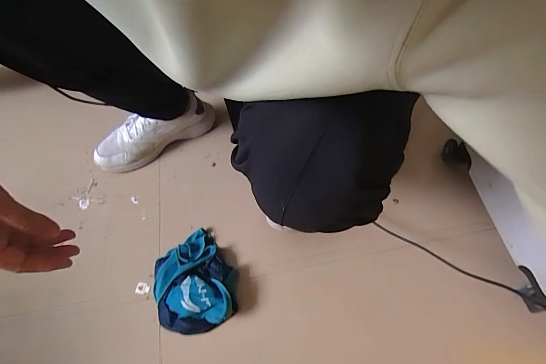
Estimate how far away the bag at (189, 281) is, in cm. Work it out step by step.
Endpoints: (200, 228), (200, 333)
True size ≈ 18.9 cm
Size in the image = 333 − 228 = 105 px
Focal length ≈ 310 px
Depth = focal length × true size ÷ size in the image = 310 × 18.9 ÷ 105 = 55.8 cm
